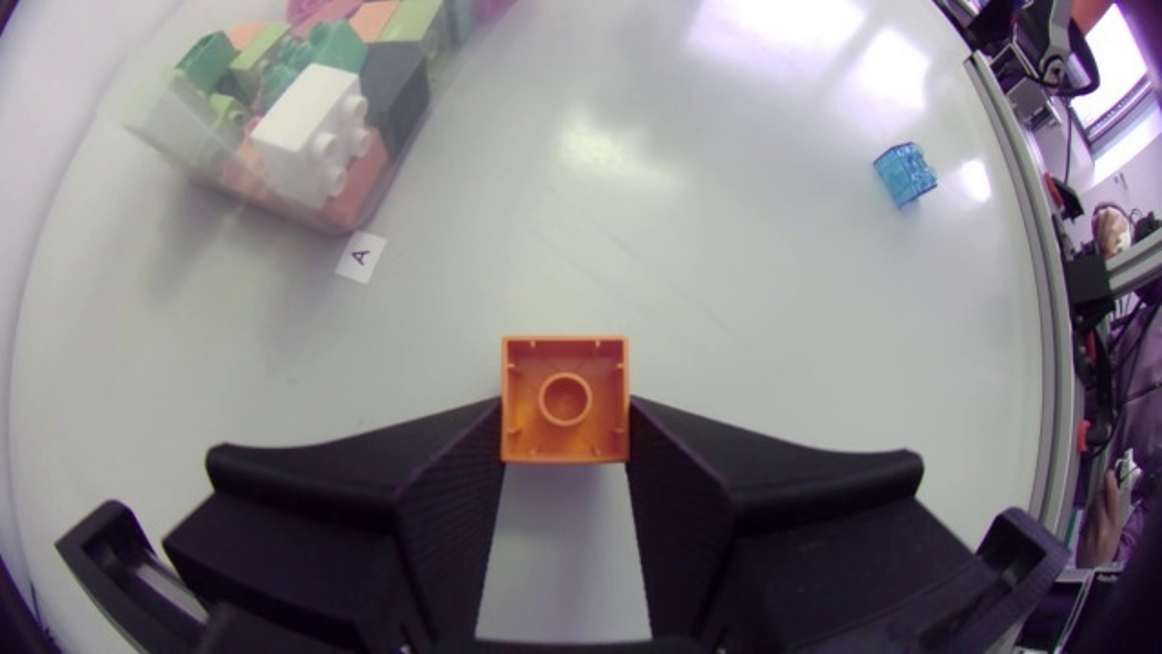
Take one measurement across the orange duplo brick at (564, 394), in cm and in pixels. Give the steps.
True span ≈ 3.3 cm
Edges: (564, 336), (564, 462)
Span in the image = 462 − 336 = 126 px
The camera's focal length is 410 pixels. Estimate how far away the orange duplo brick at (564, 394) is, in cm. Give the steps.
Depth = focal length × true span ÷ span in the image = 410 × 3.3 ÷ 126 = 10.7 cm
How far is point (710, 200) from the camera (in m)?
0.16
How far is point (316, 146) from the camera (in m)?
0.09
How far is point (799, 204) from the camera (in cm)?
16.4
